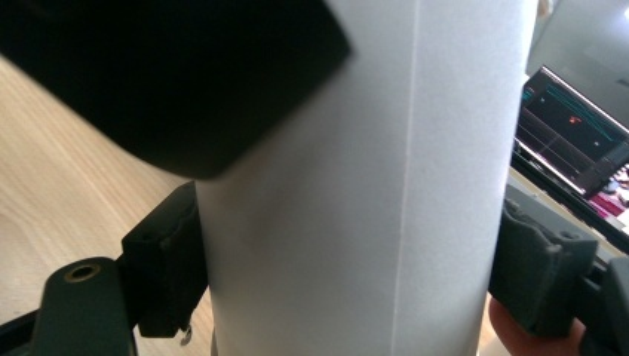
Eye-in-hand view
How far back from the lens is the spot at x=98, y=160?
Approx. 0.208 meters

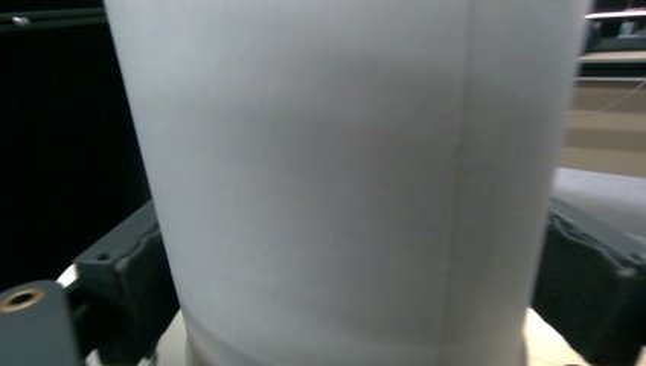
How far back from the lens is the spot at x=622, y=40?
Approx. 1.249 meters

